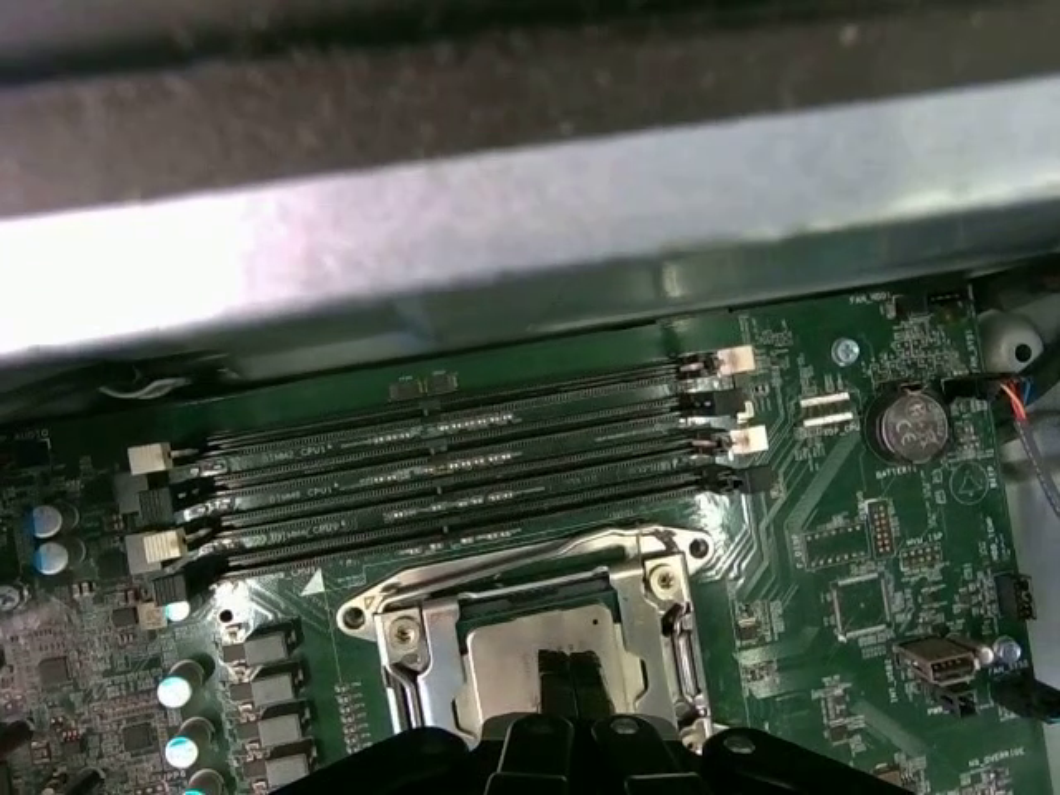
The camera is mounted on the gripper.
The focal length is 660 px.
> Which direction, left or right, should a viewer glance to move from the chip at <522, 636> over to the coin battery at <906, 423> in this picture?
Right.
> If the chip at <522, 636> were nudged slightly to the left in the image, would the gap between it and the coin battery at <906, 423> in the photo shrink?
No.
